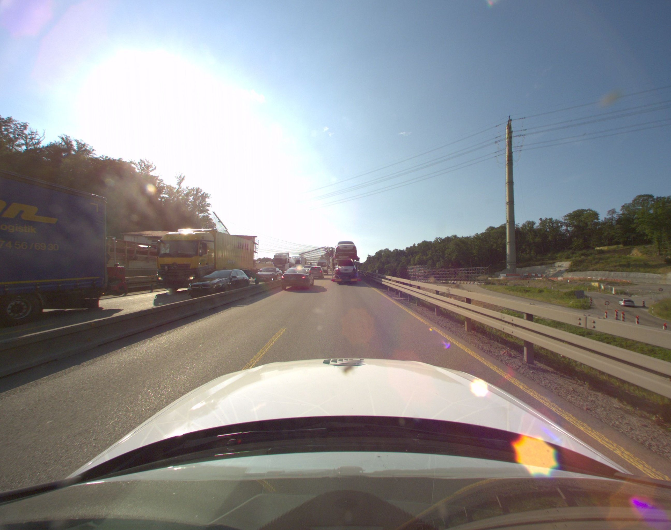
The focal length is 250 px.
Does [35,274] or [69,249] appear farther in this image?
[69,249]

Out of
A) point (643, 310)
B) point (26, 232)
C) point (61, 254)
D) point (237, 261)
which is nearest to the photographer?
point (26, 232)

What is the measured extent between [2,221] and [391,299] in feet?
40.7

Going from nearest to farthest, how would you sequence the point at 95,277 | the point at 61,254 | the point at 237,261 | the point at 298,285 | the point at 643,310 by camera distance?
the point at 61,254 → the point at 95,277 → the point at 298,285 → the point at 237,261 → the point at 643,310

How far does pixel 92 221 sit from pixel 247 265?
14204 millimetres

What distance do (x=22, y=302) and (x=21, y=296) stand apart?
0.66ft

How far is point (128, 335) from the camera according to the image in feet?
18.4

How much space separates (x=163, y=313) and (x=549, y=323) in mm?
46093

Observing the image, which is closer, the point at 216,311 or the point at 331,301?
the point at 216,311

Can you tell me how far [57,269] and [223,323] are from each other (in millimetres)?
5672

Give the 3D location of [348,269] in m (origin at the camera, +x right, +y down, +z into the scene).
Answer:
(0.71, 0.49, 20.87)

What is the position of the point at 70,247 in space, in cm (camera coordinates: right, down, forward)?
(-858, -51, 798)

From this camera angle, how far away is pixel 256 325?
6.61 meters

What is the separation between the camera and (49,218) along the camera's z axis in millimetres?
7421

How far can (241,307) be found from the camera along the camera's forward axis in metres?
9.47

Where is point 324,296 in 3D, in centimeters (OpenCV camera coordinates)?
(-80, 166, 1268)

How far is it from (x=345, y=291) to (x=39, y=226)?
12.3 metres

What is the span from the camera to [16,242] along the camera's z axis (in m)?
6.66

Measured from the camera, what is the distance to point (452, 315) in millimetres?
8682

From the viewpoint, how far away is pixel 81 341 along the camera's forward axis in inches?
184

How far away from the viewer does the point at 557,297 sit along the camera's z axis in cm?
6901

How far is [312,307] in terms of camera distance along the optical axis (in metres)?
9.38
